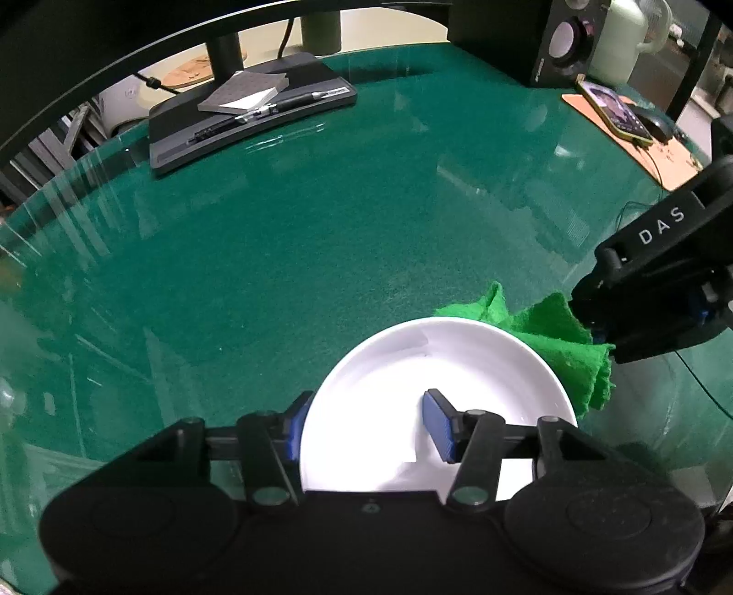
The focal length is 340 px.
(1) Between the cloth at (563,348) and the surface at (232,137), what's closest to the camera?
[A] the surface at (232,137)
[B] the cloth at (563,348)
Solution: [B] the cloth at (563,348)
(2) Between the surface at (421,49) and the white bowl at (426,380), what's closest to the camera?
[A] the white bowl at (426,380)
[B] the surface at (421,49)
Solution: [A] the white bowl at (426,380)
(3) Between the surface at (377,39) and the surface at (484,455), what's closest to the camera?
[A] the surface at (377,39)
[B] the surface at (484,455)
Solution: [B] the surface at (484,455)
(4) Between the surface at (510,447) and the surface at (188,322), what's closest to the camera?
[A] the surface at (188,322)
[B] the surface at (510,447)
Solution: [B] the surface at (510,447)
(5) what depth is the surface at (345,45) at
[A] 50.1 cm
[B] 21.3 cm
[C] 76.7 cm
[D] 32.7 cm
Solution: [A] 50.1 cm
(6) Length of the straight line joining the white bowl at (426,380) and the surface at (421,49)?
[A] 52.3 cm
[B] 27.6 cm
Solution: [A] 52.3 cm
